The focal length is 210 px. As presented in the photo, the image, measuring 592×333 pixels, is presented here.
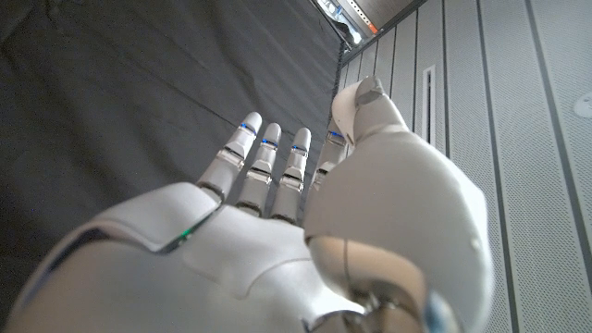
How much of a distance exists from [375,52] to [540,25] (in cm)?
103.1

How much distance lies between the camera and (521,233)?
63.5 cm

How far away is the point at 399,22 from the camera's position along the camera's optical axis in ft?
4.89

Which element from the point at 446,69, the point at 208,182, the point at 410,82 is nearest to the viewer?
the point at 208,182

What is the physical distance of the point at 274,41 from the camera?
0.72 m

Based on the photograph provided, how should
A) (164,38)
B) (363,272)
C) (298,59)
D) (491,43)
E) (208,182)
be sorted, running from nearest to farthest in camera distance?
(363,272) < (208,182) < (164,38) < (298,59) < (491,43)

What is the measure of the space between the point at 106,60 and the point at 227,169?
517mm

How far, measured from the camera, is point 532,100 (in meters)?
0.71

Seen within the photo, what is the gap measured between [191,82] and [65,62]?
21.4 cm

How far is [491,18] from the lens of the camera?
0.91 m

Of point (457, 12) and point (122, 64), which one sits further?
point (457, 12)

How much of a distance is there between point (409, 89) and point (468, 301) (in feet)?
4.55

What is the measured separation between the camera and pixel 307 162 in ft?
2.41

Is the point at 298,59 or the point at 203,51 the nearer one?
the point at 203,51

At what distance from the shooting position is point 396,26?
4.993ft

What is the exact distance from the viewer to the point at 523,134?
0.70m

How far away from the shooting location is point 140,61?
0.46 meters

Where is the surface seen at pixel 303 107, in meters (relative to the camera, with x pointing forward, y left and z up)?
(0.767, -0.014, 0.227)

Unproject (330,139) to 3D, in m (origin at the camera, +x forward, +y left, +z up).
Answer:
(0.140, -0.021, 0.022)

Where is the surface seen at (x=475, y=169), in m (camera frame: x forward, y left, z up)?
(0.786, -0.672, 0.014)

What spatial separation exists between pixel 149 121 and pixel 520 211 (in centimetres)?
106.7

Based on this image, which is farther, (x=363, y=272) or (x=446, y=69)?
(x=446, y=69)

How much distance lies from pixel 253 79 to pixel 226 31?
13.9 centimetres
